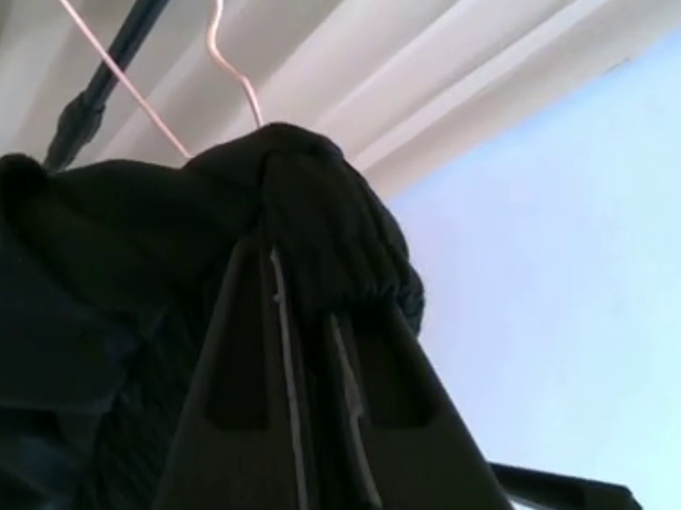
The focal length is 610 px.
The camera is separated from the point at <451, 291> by 4.8 ft.
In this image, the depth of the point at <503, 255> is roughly 4.5 ft.
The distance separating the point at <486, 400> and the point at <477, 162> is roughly 1.7 ft.
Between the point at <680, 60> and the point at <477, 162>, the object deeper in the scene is the point at <477, 162>.
